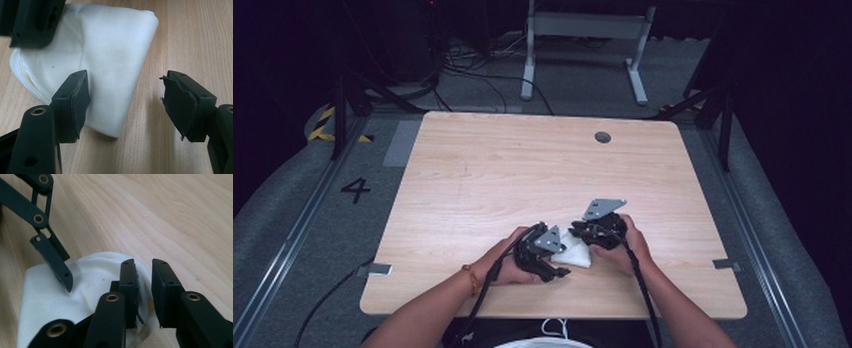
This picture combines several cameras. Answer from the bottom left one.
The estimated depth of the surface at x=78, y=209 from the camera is 16.5 cm.
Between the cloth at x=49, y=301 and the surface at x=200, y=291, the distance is 11.1 cm.
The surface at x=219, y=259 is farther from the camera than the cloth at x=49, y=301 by 4.7 cm.
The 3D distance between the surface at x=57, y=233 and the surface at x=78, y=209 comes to 3.4 cm.
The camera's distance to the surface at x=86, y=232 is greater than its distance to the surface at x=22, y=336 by 7.0 cm.
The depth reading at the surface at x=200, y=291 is 12.5 cm.
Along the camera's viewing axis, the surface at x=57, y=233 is 15.1 cm out.
